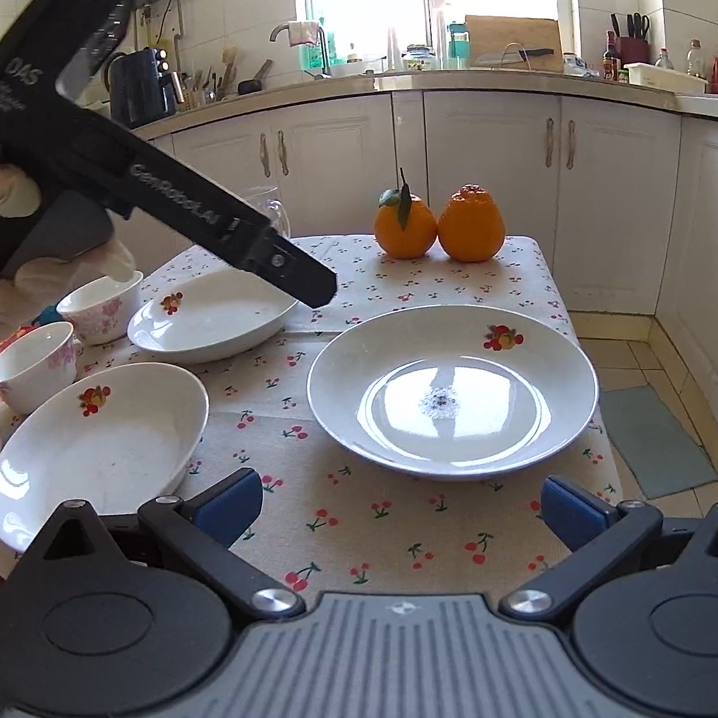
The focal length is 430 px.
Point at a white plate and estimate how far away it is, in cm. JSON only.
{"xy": [432, 391], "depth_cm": 29.2}
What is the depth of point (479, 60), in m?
1.191
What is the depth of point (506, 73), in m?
0.900
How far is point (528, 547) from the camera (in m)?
0.193
